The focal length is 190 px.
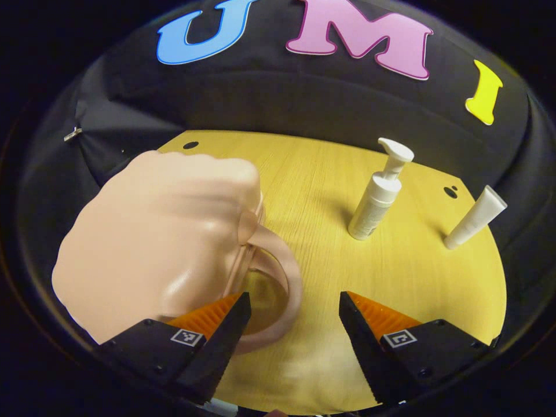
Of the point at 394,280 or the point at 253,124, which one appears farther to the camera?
the point at 253,124

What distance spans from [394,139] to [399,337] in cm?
57.0

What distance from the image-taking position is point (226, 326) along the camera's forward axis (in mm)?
88

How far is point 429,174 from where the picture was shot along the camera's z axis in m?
0.448

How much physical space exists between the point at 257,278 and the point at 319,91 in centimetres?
49.5

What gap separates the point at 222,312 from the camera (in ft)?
0.341

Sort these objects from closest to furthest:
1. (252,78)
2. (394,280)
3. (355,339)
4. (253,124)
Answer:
(355,339) < (394,280) < (252,78) < (253,124)

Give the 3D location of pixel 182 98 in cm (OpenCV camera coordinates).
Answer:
(-35.1, -43.2, 47.6)

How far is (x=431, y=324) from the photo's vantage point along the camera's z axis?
0.054 meters

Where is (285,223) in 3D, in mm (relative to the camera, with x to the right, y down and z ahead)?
(12, 30, 336)

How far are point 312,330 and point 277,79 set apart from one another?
0.603 meters

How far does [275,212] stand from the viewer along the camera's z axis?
355 mm

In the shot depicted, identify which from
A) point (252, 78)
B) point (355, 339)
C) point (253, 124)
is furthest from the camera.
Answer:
point (253, 124)

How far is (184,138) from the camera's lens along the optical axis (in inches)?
24.68

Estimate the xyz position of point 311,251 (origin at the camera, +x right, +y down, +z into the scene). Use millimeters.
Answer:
(53, 78, 294)

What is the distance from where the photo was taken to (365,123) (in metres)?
0.432

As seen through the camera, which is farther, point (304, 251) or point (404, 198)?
point (404, 198)

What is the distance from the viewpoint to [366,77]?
0.309m

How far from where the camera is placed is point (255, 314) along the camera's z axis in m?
0.213

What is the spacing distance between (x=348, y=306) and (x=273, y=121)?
1.842ft

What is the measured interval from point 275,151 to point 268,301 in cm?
43.2

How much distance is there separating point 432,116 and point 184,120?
0.826 metres

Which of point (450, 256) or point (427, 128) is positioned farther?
point (427, 128)
